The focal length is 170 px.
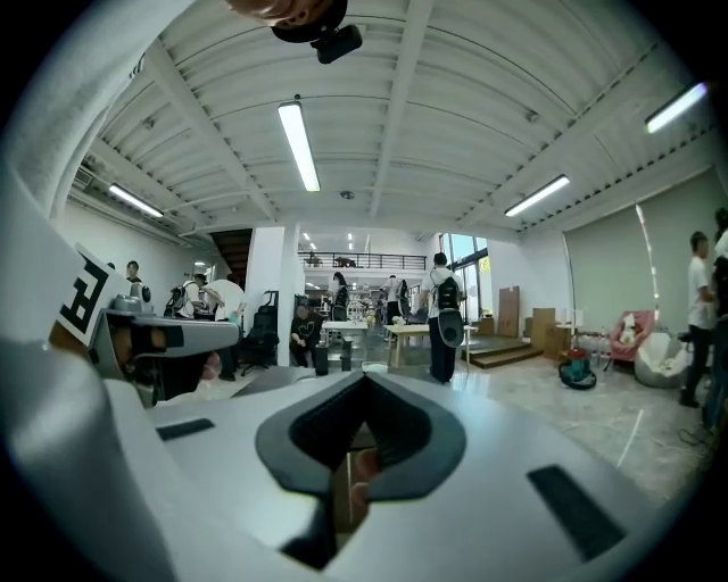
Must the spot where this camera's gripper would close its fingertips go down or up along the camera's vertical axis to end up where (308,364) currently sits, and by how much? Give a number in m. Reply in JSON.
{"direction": "down", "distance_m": 1.182}

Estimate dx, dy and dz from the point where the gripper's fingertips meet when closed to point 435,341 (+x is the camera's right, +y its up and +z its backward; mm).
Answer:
(793, -549, -1724)

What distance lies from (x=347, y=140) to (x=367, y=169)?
484 millimetres

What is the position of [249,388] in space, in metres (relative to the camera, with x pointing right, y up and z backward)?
(-0.442, -0.379, -0.527)

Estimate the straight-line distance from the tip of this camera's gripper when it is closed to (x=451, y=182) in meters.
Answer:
2.584

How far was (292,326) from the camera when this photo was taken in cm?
260.5

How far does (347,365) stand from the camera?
0.741 metres

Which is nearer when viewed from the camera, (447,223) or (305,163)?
(305,163)

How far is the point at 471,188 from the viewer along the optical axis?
6.406 ft

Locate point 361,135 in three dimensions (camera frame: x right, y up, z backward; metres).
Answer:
(-0.047, 1.496, -1.353)

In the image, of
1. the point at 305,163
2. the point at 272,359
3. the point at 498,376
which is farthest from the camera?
the point at 272,359

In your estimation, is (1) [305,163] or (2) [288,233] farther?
(2) [288,233]

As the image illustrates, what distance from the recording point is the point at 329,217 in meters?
2.740

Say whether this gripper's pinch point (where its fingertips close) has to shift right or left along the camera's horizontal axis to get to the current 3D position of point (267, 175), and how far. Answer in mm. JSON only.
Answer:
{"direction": "left", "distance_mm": 1258}

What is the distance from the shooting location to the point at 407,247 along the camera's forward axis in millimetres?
3575

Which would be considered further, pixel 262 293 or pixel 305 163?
pixel 262 293

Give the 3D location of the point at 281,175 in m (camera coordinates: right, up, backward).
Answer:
(-1.083, 1.454, -1.844)

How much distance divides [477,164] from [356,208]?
72.77 inches

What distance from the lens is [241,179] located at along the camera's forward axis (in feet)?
5.545

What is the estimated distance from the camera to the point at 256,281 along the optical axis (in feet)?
9.288

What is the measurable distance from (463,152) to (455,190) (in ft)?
2.229

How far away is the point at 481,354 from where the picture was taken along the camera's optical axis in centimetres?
235.4

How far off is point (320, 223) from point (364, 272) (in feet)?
4.244

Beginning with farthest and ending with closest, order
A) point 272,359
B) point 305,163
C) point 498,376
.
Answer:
point 272,359
point 498,376
point 305,163

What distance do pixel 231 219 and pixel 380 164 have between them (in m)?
2.833

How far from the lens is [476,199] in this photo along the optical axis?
2.181m

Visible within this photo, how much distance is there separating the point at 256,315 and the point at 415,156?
127.29 inches
